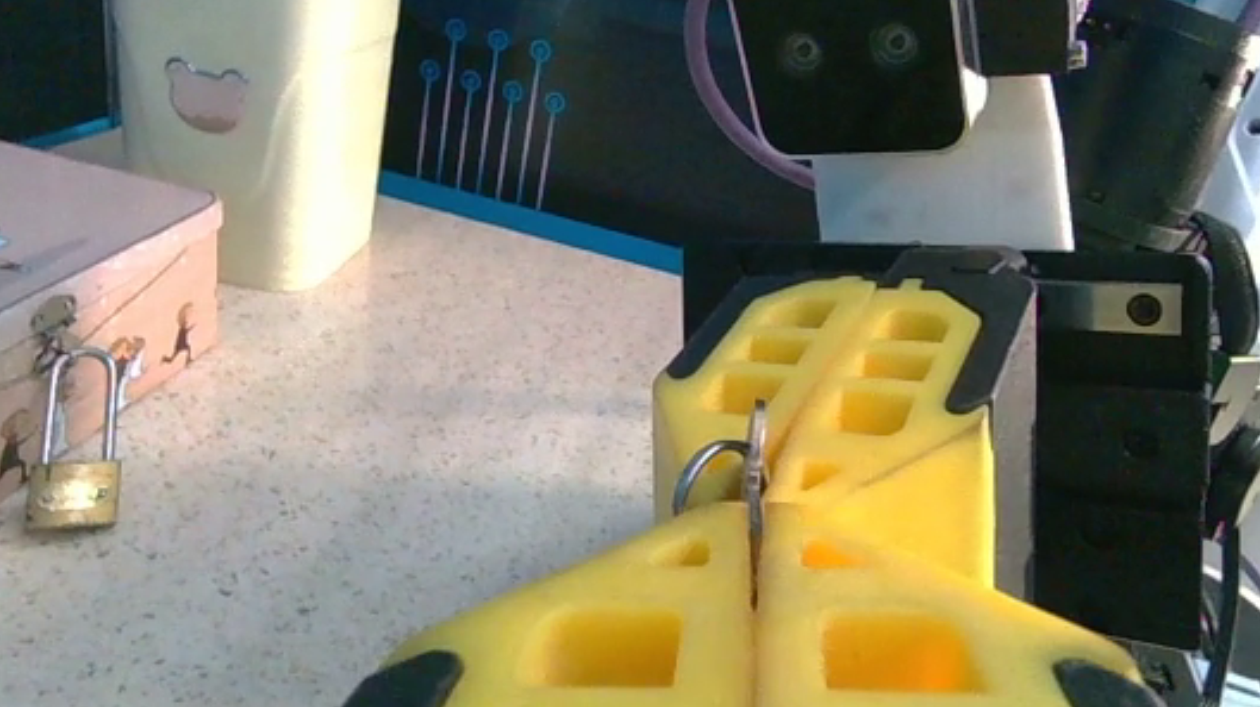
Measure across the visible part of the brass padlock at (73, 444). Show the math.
Actual span ~ 7.3 cm
Edge pixels: (73, 351), (73, 529)
Apparent span = 529 - 351 = 178 px
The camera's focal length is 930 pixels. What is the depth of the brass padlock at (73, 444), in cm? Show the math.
Distance from the camera = focal length * actual span / apparent span = 930 * 7.3 / 178 = 38.1 cm
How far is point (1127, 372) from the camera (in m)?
0.167
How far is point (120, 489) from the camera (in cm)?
37.7
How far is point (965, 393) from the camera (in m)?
0.122
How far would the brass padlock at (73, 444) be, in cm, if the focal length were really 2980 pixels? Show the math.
Distance from the camera = focal length * actual span / apparent span = 2980 * 7.3 / 178 = 122.2 cm
